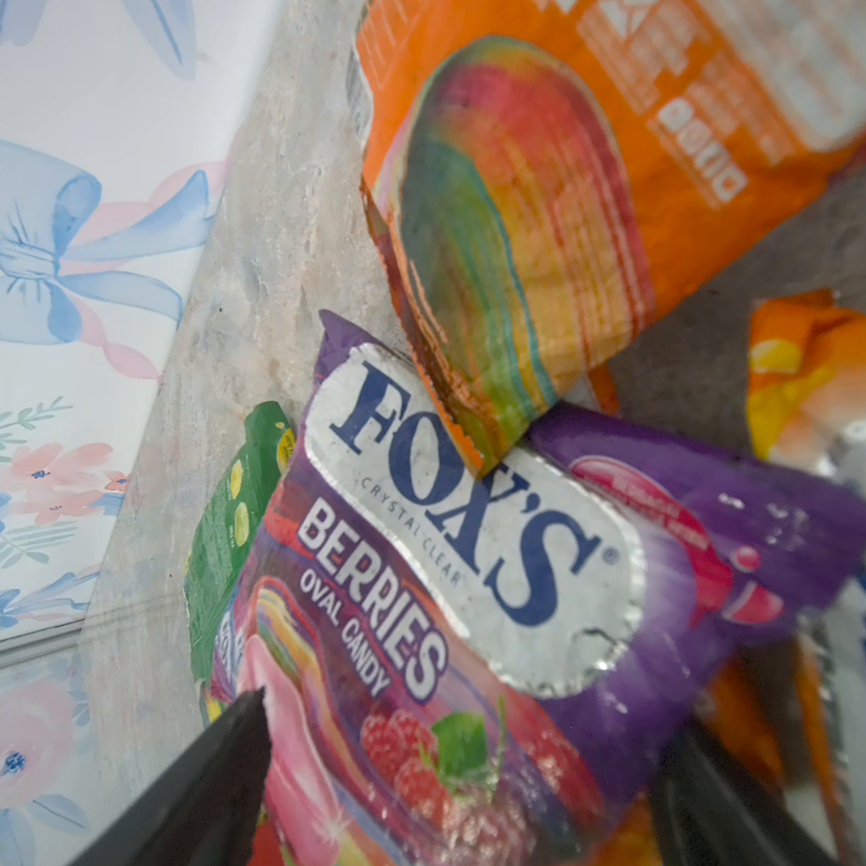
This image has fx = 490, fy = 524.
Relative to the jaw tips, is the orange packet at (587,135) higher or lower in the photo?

Higher.

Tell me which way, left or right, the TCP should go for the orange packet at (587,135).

Right.

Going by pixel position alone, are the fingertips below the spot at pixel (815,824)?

No.

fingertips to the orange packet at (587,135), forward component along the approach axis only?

About 2.3 cm.

